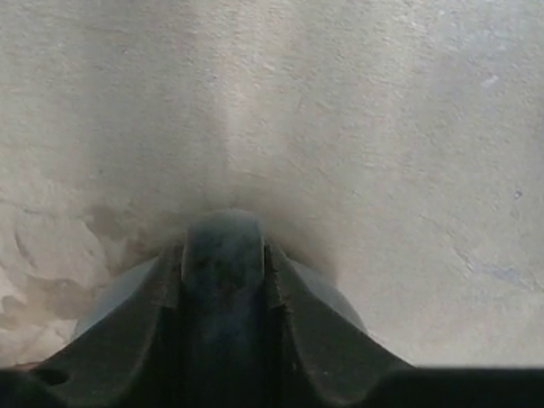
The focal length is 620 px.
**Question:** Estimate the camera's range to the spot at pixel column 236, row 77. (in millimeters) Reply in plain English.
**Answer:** Relative to the camera, the spot at pixel column 236, row 77 sits at a depth of 153mm.

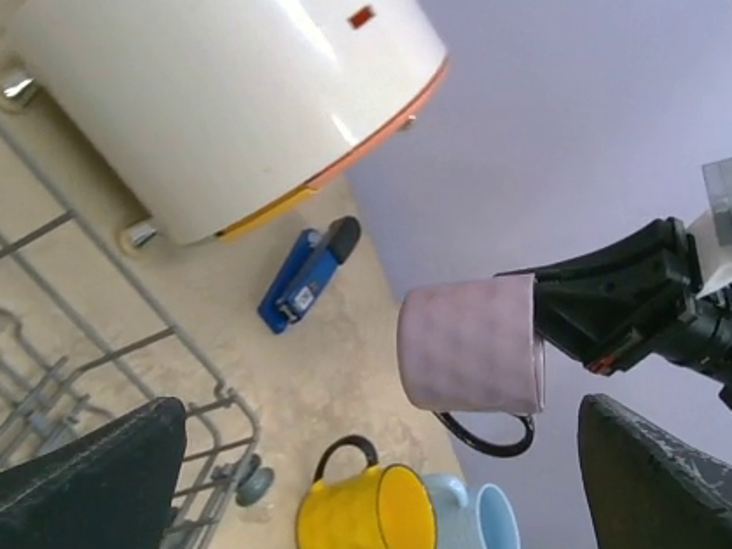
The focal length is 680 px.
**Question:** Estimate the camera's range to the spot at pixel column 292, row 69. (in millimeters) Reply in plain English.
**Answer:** Relative to the camera, the spot at pixel column 292, row 69 sits at a depth of 390mm.

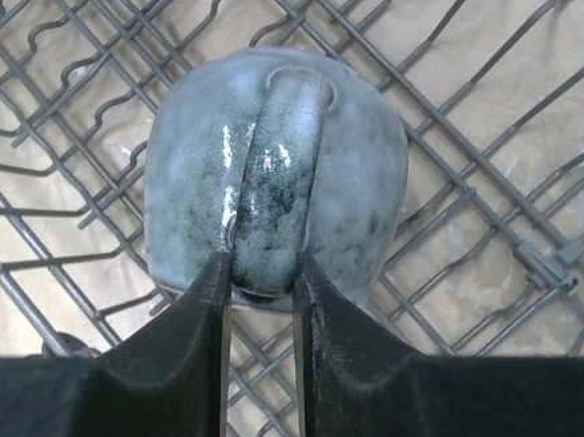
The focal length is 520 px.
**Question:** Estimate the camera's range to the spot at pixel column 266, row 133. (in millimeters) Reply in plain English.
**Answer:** Relative to the camera, the spot at pixel column 266, row 133 sits at a depth of 145mm.

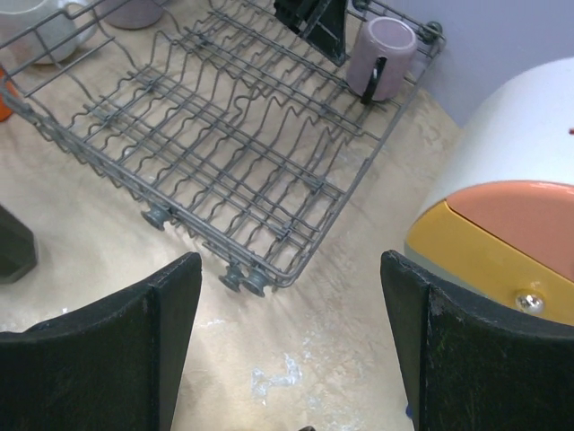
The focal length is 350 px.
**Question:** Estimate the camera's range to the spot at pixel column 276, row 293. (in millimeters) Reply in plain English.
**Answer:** Relative to the camera, the spot at pixel column 276, row 293 sits at a depth of 417mm.

